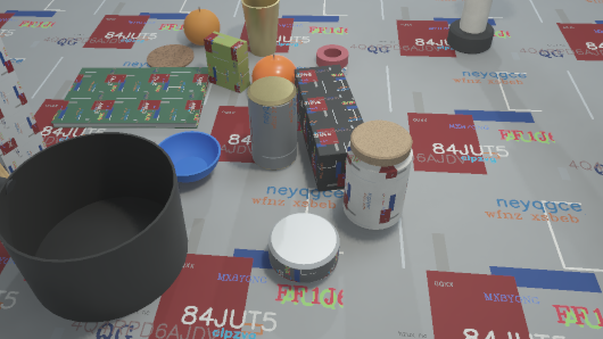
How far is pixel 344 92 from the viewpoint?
2.625 feet

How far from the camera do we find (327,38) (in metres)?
1.048

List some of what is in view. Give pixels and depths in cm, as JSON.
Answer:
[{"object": "can", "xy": [273, 122], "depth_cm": 71.3}, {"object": "book", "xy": [134, 98], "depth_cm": 88.9}, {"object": "jar", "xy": [377, 174], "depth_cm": 62.5}]

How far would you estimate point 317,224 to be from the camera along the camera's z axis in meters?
0.658

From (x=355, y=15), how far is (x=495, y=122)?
15.80 inches

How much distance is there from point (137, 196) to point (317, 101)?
0.289 m

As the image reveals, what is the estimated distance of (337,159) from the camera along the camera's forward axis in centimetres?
71.0

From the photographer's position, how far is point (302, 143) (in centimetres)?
82.0

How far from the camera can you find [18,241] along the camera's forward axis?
61.7 cm

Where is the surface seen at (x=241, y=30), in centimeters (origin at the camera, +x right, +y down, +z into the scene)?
(-12.0, -28.1, 107.4)

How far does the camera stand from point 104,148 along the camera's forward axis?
0.674 m

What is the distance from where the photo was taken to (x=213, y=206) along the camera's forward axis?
2.382 ft

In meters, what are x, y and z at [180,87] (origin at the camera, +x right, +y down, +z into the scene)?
(-0.208, -0.142, 0.912)

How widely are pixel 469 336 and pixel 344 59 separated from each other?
0.531 meters
